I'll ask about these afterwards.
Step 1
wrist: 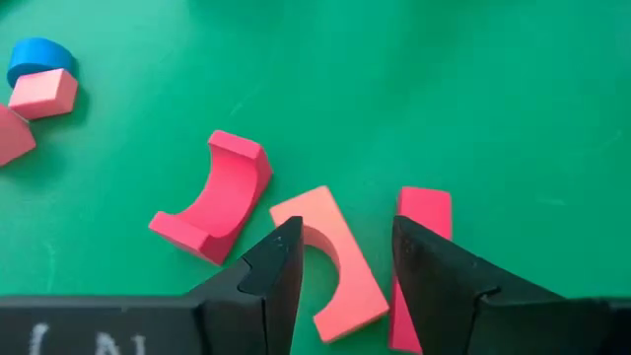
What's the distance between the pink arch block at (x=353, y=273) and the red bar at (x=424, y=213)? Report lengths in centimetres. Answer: Looks like 5 cm.
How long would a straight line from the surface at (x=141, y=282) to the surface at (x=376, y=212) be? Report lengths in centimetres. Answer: Roughly 13 cm in a straight line.
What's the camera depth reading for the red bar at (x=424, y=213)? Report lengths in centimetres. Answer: Roughly 15 cm.
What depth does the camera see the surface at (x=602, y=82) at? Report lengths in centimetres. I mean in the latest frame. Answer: It's roughly 21 cm from the lens.
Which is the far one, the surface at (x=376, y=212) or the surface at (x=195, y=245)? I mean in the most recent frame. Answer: The surface at (x=376, y=212).
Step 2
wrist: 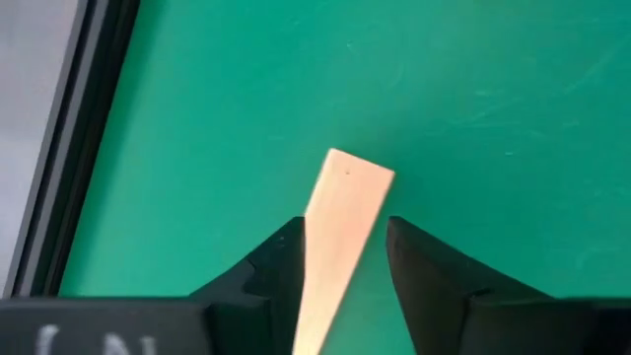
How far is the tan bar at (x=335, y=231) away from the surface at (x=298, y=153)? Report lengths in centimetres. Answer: approx 4 cm
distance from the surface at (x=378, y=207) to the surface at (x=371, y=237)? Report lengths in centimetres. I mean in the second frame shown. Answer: About 2 cm, straight-line.
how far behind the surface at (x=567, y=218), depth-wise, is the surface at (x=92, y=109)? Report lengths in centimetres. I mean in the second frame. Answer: Roughly 5 cm farther from the camera.
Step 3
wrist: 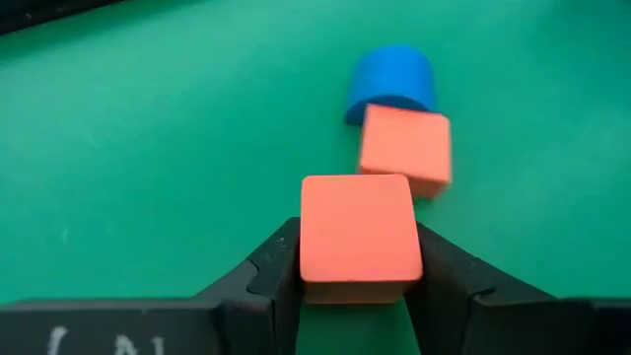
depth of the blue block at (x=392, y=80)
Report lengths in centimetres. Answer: Roughly 13 cm.
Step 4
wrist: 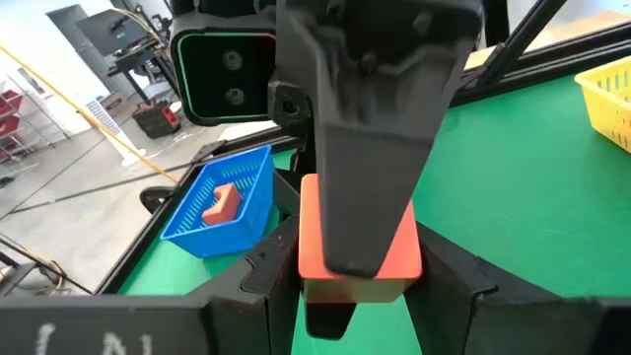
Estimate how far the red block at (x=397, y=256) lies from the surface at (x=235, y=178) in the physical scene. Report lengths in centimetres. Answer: Close to 41 cm.
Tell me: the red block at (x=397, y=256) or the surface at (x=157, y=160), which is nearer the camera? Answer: The red block at (x=397, y=256) is closest.
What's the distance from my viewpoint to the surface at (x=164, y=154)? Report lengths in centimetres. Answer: Estimated at 322 cm.
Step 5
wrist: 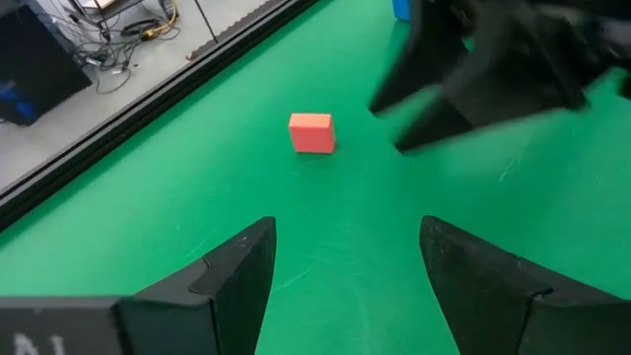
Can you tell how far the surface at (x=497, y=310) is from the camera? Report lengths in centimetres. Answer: About 7 cm from the camera.
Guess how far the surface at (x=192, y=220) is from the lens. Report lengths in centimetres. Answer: About 24 cm from the camera.
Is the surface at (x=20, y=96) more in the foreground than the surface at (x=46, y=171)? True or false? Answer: False.
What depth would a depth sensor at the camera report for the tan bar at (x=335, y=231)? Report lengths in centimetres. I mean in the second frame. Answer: It's 14 cm away.
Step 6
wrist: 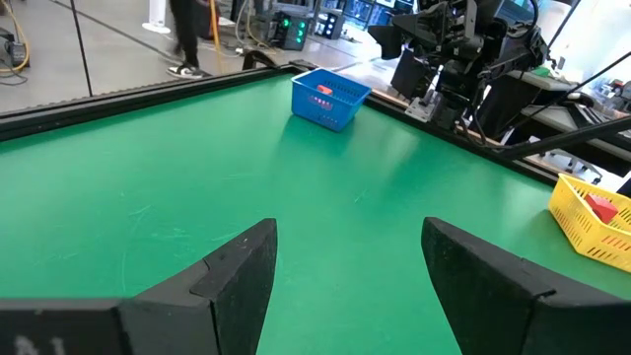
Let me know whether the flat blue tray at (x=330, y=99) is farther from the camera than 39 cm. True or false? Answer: True.
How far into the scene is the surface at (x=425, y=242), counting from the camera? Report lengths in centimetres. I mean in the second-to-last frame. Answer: Estimated at 10 cm.
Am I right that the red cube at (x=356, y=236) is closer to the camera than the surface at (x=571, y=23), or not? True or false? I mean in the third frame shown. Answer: True.
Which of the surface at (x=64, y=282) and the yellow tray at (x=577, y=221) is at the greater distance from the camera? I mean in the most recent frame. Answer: The yellow tray at (x=577, y=221), by depth.
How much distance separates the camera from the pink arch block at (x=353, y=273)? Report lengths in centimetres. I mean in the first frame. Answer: About 13 cm.
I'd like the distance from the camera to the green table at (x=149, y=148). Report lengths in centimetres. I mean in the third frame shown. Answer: Its depth is about 13 cm.
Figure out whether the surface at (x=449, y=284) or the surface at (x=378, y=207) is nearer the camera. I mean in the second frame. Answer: Pretty sure it's the surface at (x=449, y=284).
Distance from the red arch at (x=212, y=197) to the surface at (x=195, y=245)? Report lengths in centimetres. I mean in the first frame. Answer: roughly 4 cm
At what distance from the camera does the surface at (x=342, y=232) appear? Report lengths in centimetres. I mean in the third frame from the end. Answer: Depth: 8 cm.
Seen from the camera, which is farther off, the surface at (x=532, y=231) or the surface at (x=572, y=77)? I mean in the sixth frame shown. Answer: The surface at (x=572, y=77) is more distant.
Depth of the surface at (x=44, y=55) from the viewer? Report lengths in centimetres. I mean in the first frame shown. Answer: Roughly 23 cm from the viewpoint.
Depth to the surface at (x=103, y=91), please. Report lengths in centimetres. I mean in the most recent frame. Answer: Maybe 203 cm.
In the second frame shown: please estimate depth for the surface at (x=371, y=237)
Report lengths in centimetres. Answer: Its depth is about 15 cm.
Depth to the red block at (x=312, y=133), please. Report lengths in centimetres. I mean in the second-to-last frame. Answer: Depth: 25 cm.
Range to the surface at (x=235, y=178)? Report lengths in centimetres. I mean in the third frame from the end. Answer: It's roughly 46 cm from the lens.
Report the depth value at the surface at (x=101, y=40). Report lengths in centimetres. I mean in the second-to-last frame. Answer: The camera is 222 cm from the surface at (x=101, y=40).
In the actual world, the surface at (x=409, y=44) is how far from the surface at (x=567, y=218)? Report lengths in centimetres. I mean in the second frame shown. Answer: The distance is about 10 cm.
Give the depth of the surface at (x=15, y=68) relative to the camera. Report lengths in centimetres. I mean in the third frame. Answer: I'd say 15 cm.
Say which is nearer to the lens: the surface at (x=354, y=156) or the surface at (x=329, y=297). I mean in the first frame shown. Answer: The closer one is the surface at (x=329, y=297).
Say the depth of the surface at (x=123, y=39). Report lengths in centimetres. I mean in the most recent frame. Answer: 289 cm.
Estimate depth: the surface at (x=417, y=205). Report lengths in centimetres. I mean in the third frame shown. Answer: About 12 cm from the camera.
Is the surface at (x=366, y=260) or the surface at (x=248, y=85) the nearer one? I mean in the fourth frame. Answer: The surface at (x=366, y=260), it seems.
